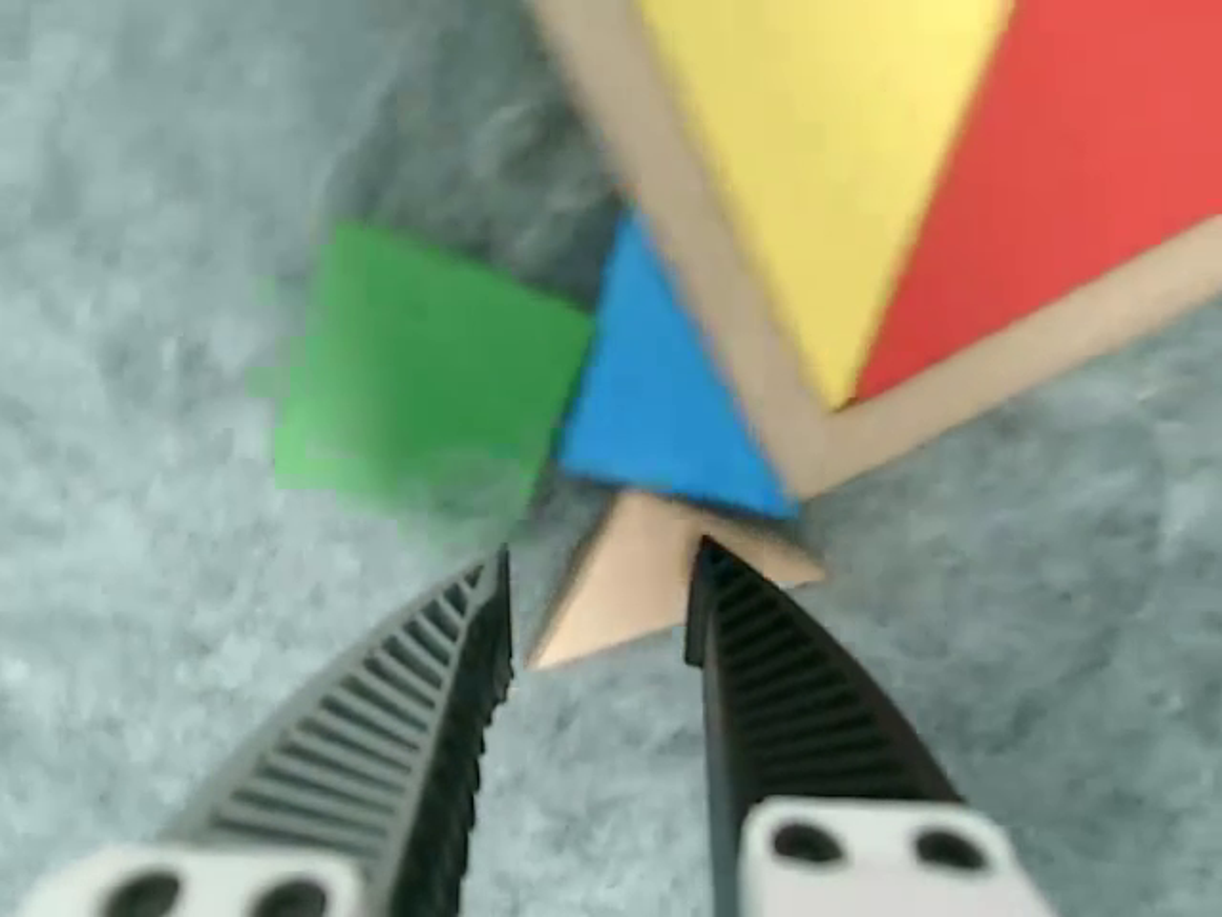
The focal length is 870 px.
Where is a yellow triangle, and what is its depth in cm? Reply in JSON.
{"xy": [825, 106], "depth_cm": 9.2}
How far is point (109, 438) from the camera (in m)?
0.127
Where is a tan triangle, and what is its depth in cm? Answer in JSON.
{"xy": [625, 593], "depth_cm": 11.9}
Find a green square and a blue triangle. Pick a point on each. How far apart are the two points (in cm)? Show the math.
Green square: pixel (434, 367), depth ~ 10.5 cm
Blue triangle: pixel (655, 421), depth ~ 10.9 cm
Gap across the image ~ 2.8 cm
Depth gap = 10.9 - 10.5 = 0.4 cm
Distance = sqrt(gap across the image**2 + depth gap**2) = sqrt(2.8**2 + 0.4**2) = 2.8 cm
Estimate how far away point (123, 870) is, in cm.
6.8
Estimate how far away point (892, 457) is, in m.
0.111
